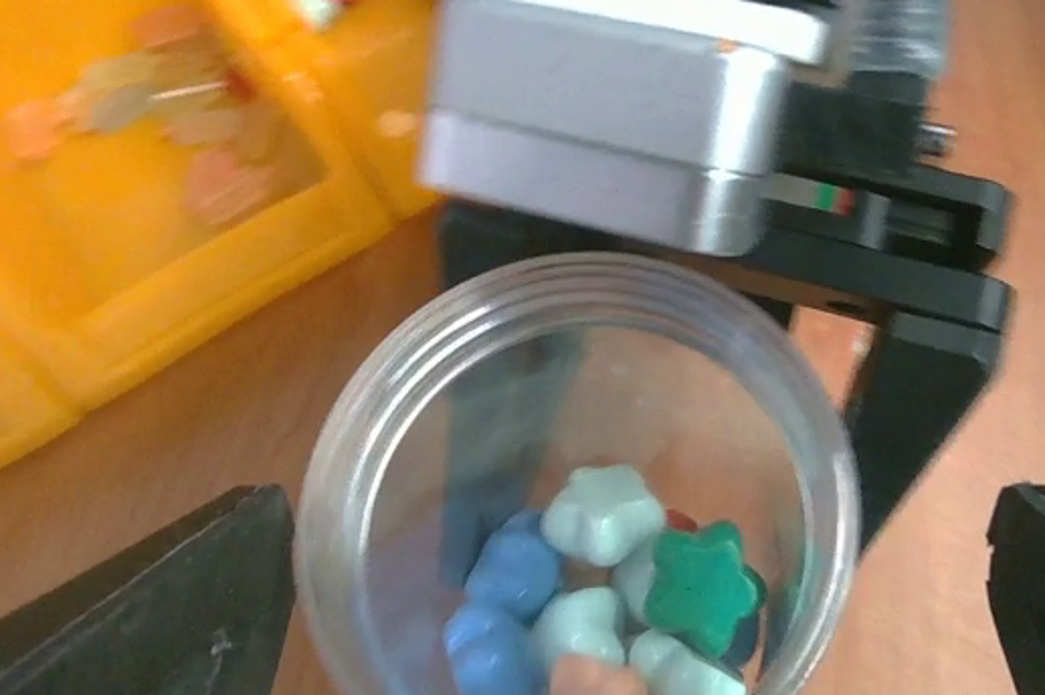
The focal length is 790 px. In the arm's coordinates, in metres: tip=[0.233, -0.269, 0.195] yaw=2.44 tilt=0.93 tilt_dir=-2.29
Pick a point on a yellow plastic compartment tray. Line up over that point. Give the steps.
Yellow plastic compartment tray: at (87, 287)
Spot straight below the gripper: (636, 593)
Offset right in the image ~ -0.211 m
Offset up in the image ~ 0.119 m
Image right, in the arm's axes = (cos(yaw), sin(yaw)) = (cos(2.44), sin(2.44)) = (-0.764, 0.645)
Image up, in the arm's axes = (-sin(yaw), cos(yaw)) = (-0.645, -0.764)
Move = offset right * image right + offset up * image up = -0.211 * (-0.764, 0.645) + 0.119 * (-0.645, -0.764) = (0.084, -0.227) m
Goal = tip + move = (0.233, -0.269) + (0.084, -0.227) = (0.317, -0.496) m
Distance to move = sqrt(0.084**2 + (-0.227)**2) = 0.242 m
Already lined up (within 0.02 m)? 0.242 >= 0.02, so no
